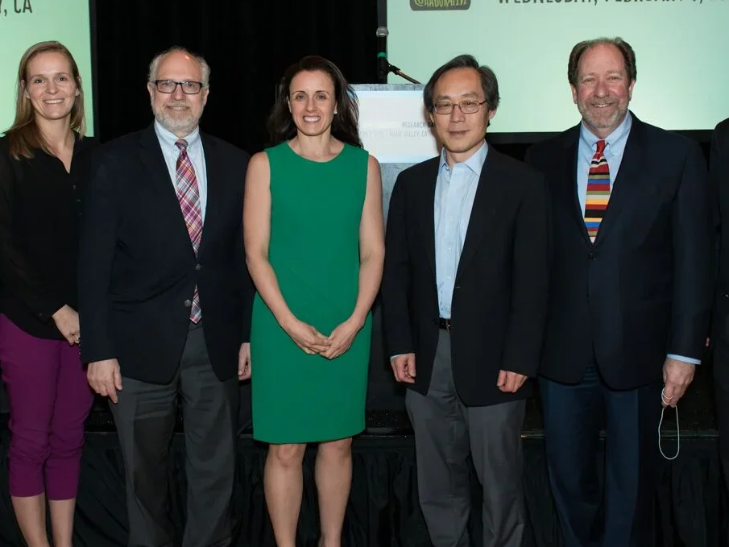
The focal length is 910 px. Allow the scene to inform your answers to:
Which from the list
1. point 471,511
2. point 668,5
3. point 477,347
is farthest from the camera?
point 668,5

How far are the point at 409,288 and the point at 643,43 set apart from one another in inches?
115

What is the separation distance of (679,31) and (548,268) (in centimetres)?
296

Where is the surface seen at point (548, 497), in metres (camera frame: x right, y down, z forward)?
(0.59, 0.72, 2.90)

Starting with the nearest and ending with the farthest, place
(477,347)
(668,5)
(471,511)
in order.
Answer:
(477,347) → (471,511) → (668,5)

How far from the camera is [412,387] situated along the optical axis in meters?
2.58

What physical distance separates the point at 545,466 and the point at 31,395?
1.58 meters

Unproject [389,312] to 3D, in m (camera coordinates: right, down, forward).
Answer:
(0.07, 0.11, 2.57)

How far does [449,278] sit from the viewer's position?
2456mm

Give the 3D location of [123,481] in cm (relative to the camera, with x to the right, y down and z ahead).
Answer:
(-80, 69, 302)

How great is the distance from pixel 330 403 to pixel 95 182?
885 millimetres

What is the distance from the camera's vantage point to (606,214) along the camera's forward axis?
7.88 ft

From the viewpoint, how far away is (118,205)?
247 centimetres

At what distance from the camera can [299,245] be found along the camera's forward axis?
247 cm

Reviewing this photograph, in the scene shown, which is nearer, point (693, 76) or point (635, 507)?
point (635, 507)

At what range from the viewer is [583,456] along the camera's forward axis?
259 centimetres

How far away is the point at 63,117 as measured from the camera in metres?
2.58

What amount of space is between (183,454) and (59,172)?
3.34ft

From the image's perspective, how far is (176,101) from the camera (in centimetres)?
249

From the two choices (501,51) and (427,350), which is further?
(501,51)

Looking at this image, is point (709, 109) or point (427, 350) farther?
point (709, 109)

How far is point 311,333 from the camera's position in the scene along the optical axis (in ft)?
8.08

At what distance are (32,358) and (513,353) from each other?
135cm
